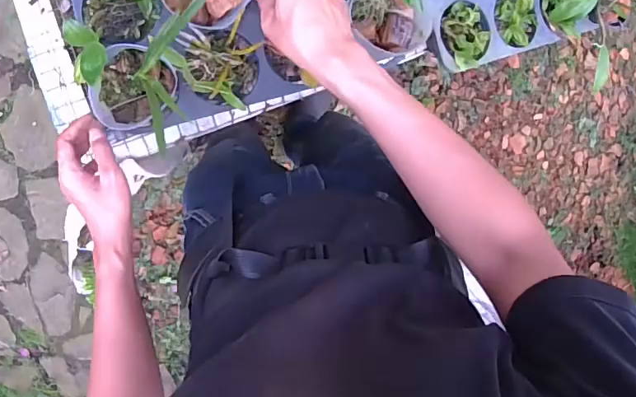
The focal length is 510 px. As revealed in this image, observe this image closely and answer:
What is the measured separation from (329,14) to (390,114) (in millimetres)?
109

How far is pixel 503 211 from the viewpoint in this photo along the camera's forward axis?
15.51 inches

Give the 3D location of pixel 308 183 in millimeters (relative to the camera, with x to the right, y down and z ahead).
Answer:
(-13, -19, 636)

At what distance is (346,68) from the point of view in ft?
1.418

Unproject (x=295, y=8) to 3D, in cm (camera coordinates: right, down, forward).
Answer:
(-1.6, -17.2, 44.2)

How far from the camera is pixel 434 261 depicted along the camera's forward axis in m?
0.442

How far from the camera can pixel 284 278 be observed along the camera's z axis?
1.331 feet

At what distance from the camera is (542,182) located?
166.9 centimetres

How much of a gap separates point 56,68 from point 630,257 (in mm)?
2247

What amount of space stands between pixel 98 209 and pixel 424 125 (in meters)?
0.328

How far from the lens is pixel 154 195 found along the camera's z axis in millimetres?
1316

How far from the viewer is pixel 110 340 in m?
0.458

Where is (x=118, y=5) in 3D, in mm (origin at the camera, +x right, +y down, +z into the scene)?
(-225, -226, 527)

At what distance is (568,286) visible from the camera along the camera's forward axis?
0.332 metres

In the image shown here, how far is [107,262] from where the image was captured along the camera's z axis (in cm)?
48.3

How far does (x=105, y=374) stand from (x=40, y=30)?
433 millimetres
